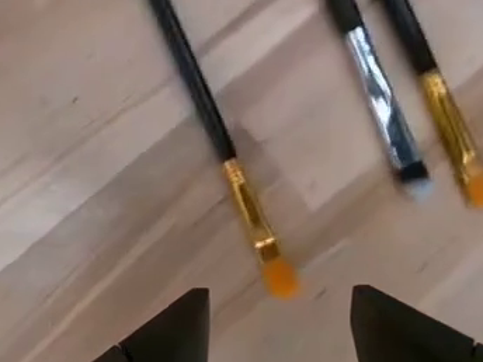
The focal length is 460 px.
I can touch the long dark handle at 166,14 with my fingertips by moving 3.1 centimetres to the left, 6.6 centimetres up and 3.6 centimetres forward.
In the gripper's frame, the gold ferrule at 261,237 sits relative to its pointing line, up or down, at 0.6 centimetres up.
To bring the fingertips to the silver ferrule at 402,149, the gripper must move 3.7 centimetres to the right, 2.9 centimetres up and 4.0 centimetres forward.
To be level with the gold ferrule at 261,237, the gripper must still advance 2.5 centimetres.
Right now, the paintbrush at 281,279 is 2.4 centimetres from the gripper tips.
